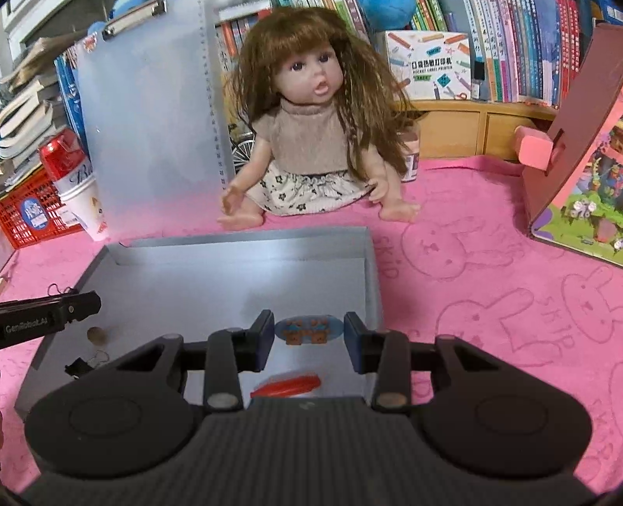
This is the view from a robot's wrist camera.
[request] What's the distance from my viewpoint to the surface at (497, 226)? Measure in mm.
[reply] The depth is 259 millimeters.
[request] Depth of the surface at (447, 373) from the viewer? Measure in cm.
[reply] It's 6.5 centimeters away.
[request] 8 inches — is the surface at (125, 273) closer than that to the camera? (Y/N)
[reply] N
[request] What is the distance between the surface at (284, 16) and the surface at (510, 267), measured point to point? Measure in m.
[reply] I'd say 0.314 meters.
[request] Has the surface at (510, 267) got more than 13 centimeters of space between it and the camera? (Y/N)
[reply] Y
